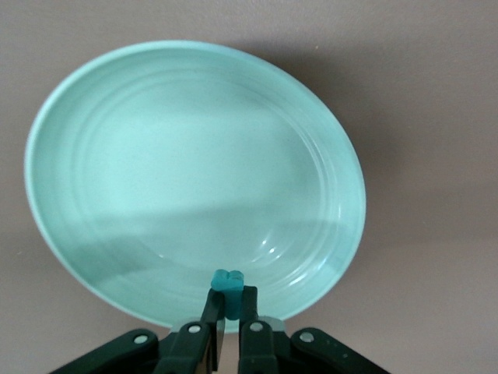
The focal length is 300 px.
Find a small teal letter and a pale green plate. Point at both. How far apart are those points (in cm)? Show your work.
Small teal letter: pixel (227, 280), depth ≈ 15.4 cm
Pale green plate: pixel (194, 163), depth ≈ 18.3 cm
Gap in the image plane ≈ 6.6 cm
Depth gap = 18.3 - 15.4 = 2.9 cm
Distance = √(gap in the image plane² + depth gap²) = √(6.6² + 2.9²) = 7.2 cm
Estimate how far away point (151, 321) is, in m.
0.220
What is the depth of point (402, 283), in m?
0.228
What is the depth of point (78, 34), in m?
0.155
